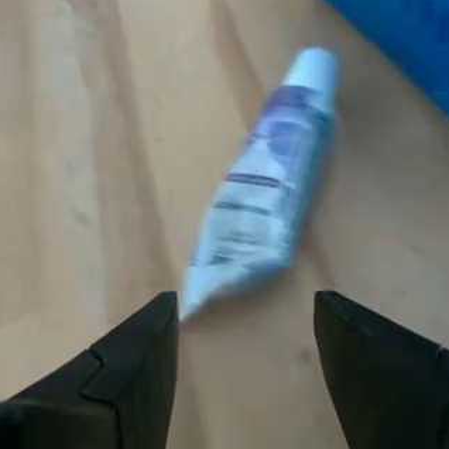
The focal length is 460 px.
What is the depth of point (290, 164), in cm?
13.7
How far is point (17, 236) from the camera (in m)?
0.172
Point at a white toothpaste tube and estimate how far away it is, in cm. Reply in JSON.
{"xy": [253, 220], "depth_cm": 13.3}
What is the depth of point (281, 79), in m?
0.172
